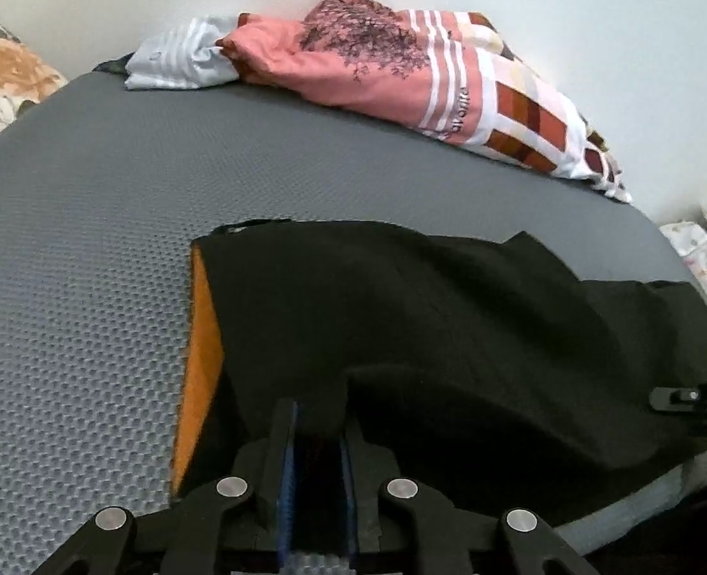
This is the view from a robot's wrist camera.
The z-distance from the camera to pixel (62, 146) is 27.7 centimeters.
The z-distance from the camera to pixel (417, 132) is 51.0 centimeters.
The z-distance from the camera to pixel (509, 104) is 48.1 centimeters.
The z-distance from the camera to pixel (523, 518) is 6.5 centimeters.
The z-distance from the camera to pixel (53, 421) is 13.1 centimeters.
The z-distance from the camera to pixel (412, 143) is 47.5 centimeters.
